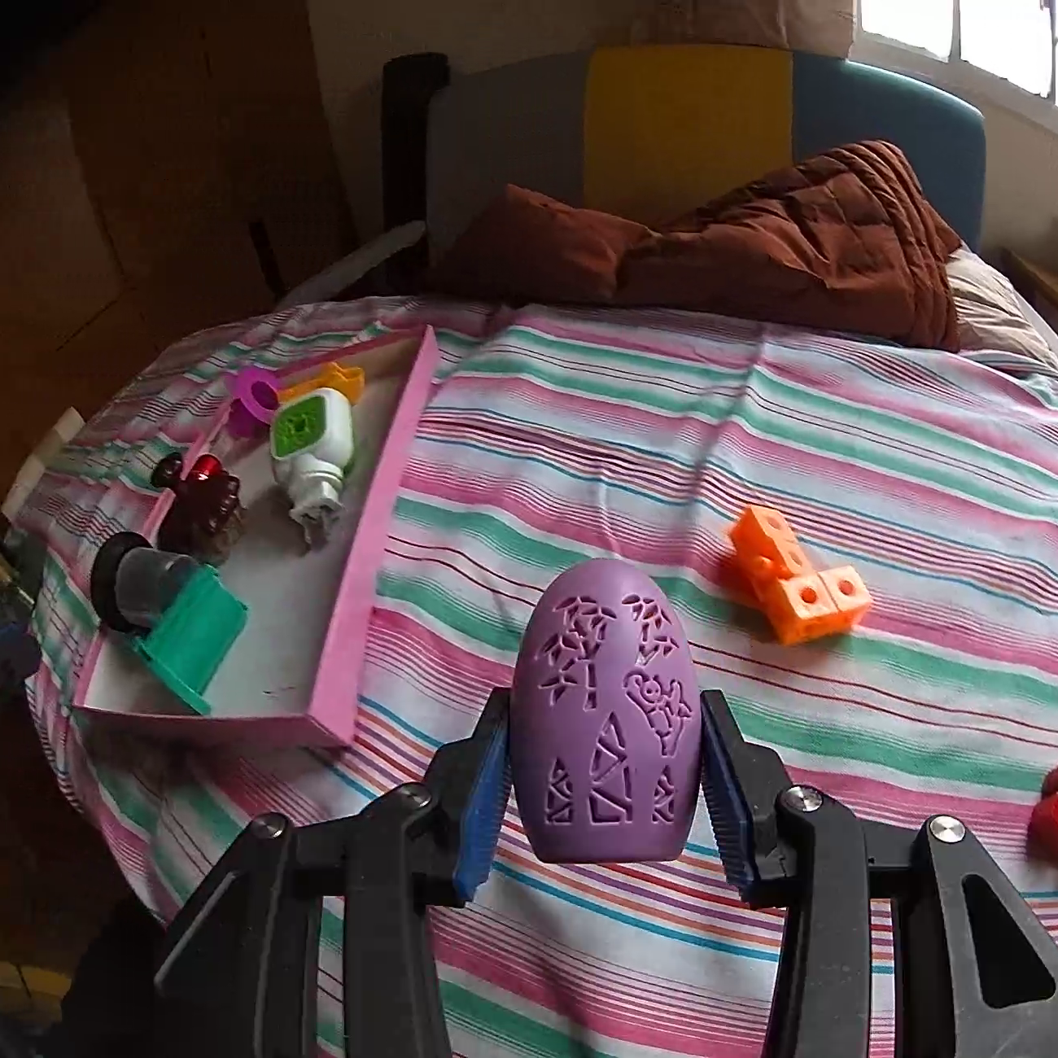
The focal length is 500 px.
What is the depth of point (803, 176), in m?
0.42
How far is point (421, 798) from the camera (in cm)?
7.5
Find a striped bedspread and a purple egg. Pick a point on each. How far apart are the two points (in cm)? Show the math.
Striped bedspread: pixel (1031, 553), depth ~ 21.1 cm
Purple egg: pixel (606, 692), depth ~ 9.9 cm
Offset in the image plane ~ 24.8 cm
Depth offset = 21.1 - 9.9 = 11.2 cm
Straight-line distance = sqrt(offset in the image plane**2 + depth offset**2) = sqrt(24.8**2 + 11.2**2) = 27.2 cm
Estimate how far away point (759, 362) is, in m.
0.31
